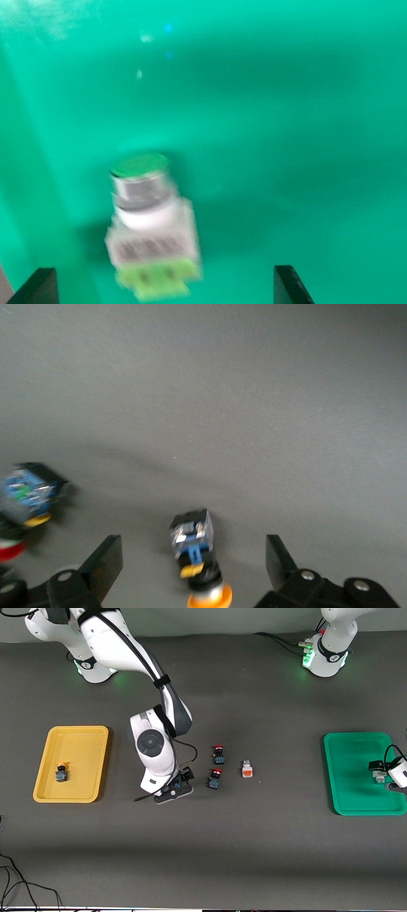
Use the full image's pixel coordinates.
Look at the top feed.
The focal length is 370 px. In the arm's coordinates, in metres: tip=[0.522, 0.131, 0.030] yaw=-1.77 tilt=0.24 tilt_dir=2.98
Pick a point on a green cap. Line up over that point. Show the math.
Green cap: at (140, 166)
Spot straight below the gripper: (167, 283)
Gap right in the image ≈ -0.011 m
Gap up in the image ≈ 0.051 m
Image right, in the arm's axes = (cos(yaw), sin(yaw)) = (cos(-1.77), sin(-1.77)) = (-0.198, -0.980)
Image up, in the arm's axes = (-sin(yaw), cos(yaw)) = (0.980, -0.198)
Move = gap right × image right + gap up × image up = -0.011 × (-0.198, -0.980) + 0.051 × (0.980, -0.198) = (0.052, 0.001) m
Goal = tip + move = (0.522, 0.131) + (0.052, 0.001) = (0.574, 0.132) m
Distance to move = √(0.052² + 0.001²) = 0.052 m
Lined up to begin with (within 0.02 m)? 0.052 ≥ 0.02, so no
